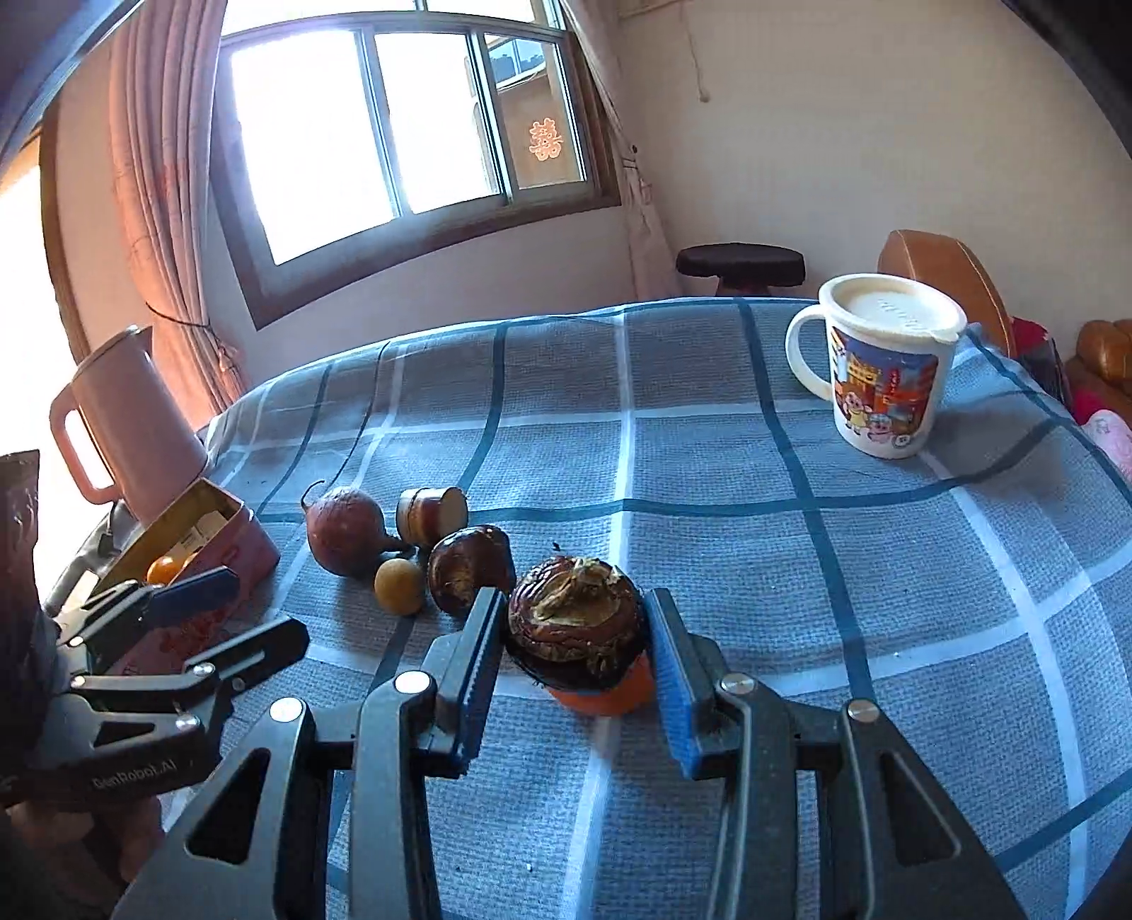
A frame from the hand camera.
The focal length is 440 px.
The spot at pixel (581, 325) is 5.1 centimetres above the table.
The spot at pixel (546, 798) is 0.0 centimetres above the table.
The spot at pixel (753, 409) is 0.0 centimetres above the table.
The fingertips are 5.2 centimetres off the table.
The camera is 15.9 centimetres above the table.
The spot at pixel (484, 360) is 3.7 centimetres above the table.
